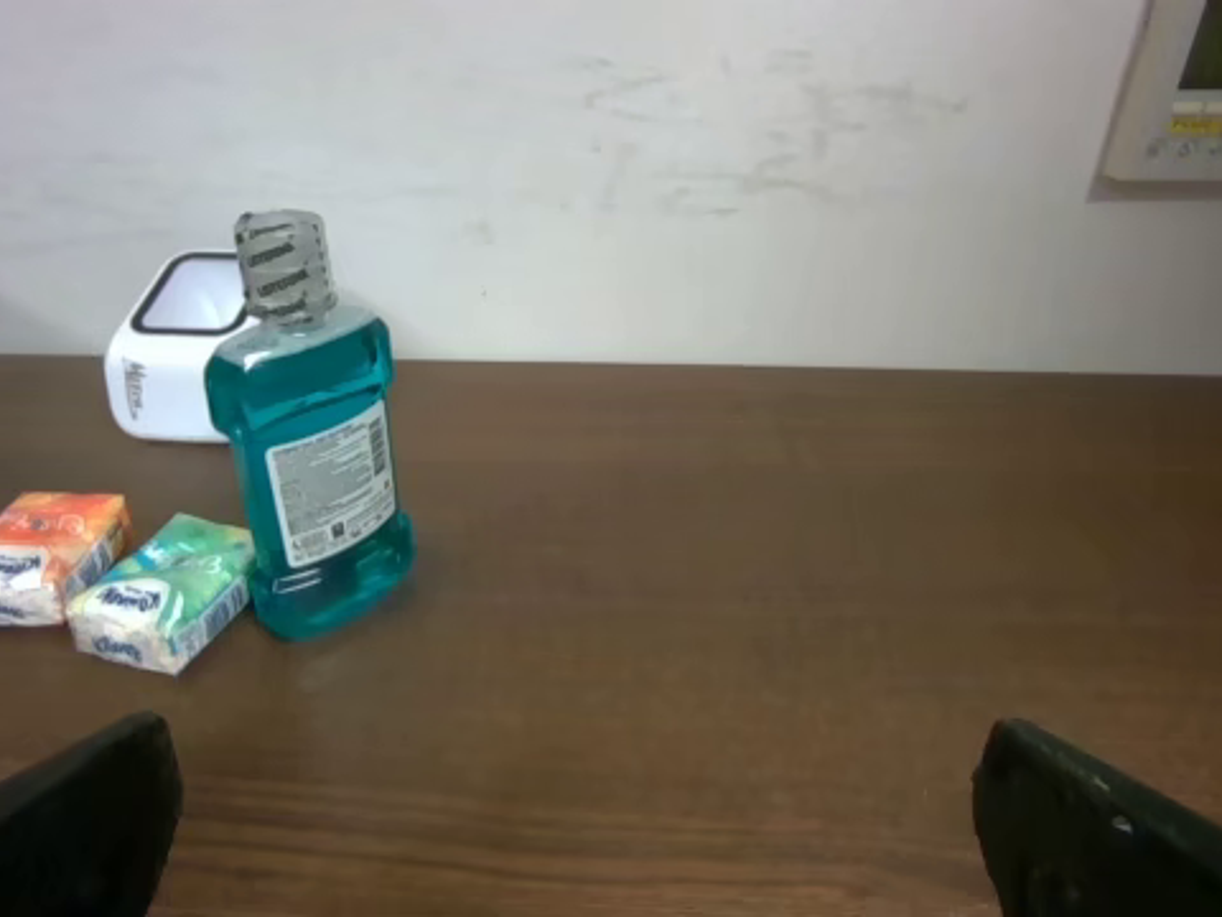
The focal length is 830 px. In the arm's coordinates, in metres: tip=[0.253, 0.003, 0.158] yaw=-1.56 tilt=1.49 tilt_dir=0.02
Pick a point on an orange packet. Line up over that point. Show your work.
Orange packet: pixel (47, 548)
Where the gripper would land: below the image
Error right in the image: about -0.241 m
Error up in the image: about 0.235 m
Image right, in the arm's axes = (cos(yaw), sin(yaw)) = (cos(-1.56), sin(-1.56)) = (0.011, -1.000)
Image up, in the arm's axes = (-sin(yaw), cos(yaw)) = (1.000, 0.011)
Move = error right * image right + error up * image up = -0.241 * (0.011, -1.000) + 0.235 * (1.000, 0.011) = (0.232, 0.244) m
Target = tip + move = (0.253, 0.003) + (0.232, 0.244) = (0.485, 0.247) m
Length of the move = sqrt(0.232^2 + 0.244^2) = 0.337 m
Already lined up (within 0.02 m)? 0.337 >= 0.02, so no
